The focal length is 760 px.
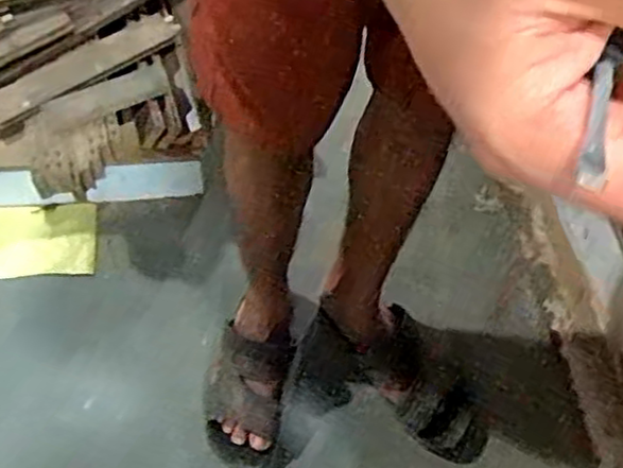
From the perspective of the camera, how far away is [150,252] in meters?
1.150

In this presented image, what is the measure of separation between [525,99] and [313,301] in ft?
2.949

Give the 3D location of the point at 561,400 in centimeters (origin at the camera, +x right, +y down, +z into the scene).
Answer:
(34.7, 23.1, 106.5)

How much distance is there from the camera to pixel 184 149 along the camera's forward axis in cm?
111.6

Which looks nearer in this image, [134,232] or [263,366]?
[263,366]

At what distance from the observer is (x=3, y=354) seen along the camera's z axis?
1055mm

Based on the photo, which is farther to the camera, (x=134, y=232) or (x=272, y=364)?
(x=134, y=232)

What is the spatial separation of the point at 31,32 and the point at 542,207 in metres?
0.806

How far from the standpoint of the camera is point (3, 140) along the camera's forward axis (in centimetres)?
107.1

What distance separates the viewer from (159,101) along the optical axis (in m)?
1.105

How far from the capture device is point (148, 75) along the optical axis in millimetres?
1116

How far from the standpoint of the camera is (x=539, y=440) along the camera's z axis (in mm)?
1043

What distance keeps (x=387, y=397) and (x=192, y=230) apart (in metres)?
0.386

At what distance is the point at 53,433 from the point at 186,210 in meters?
0.375

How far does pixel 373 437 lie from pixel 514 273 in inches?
12.82

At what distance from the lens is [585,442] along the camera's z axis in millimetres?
1037

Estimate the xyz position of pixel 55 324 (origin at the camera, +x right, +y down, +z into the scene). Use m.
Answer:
(-0.373, 0.132, 1.090)

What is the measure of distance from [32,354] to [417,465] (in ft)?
1.826

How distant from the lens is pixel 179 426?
1.043 m

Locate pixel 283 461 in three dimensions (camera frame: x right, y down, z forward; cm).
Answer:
(-3.7, 30.2, 100.6)
